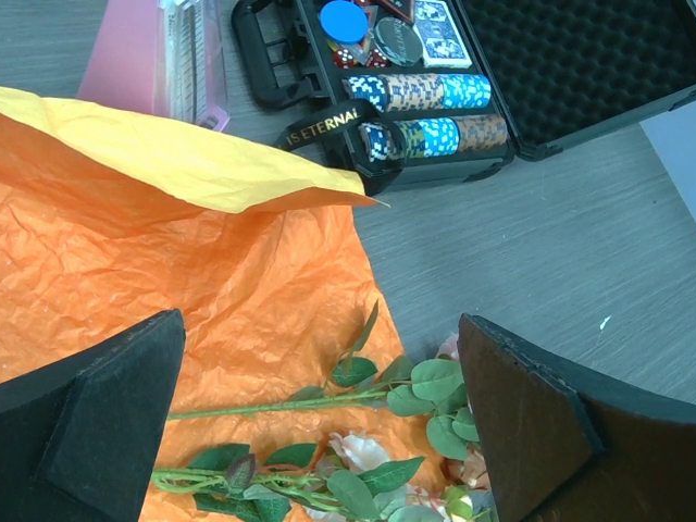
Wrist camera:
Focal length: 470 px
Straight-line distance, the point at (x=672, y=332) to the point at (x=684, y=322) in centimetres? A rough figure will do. Approximately 3 cm.
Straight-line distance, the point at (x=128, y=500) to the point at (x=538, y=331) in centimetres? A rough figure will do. Approximately 50 cm.
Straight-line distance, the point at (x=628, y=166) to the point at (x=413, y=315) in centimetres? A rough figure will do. Approximately 46 cm.
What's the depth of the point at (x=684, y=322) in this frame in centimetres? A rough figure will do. Approximately 64 cm.
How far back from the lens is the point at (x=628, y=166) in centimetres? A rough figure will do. Approximately 70 cm.
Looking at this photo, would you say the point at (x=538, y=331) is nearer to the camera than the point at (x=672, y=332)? Yes.
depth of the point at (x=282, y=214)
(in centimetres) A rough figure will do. Approximately 41 cm.
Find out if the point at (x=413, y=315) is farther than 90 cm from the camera No.
